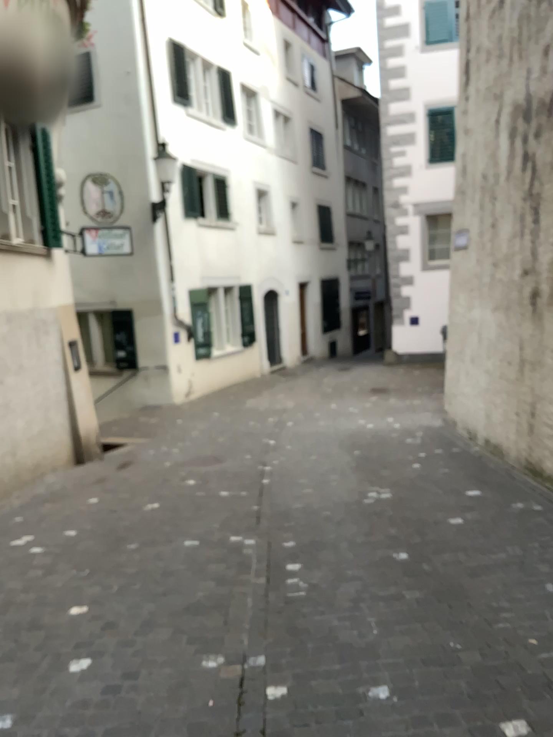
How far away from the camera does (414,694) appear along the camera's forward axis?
2.41 meters

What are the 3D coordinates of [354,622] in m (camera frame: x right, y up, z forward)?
(0.39, -1.30, 3.09)

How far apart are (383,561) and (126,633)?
162 centimetres

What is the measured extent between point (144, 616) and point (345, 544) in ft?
5.03

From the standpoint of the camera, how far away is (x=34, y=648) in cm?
299

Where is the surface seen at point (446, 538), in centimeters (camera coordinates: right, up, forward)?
(116, -121, 421)

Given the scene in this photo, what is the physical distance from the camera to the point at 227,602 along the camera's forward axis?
3465 mm

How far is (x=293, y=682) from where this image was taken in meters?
2.58

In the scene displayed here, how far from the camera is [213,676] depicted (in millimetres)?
2672

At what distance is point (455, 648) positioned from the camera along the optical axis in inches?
108

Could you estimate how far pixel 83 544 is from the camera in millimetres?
4594

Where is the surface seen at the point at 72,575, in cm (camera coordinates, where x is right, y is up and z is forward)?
(-130, -137, 395)

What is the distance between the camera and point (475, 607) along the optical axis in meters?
3.13

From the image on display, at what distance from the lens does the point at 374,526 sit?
4586 mm
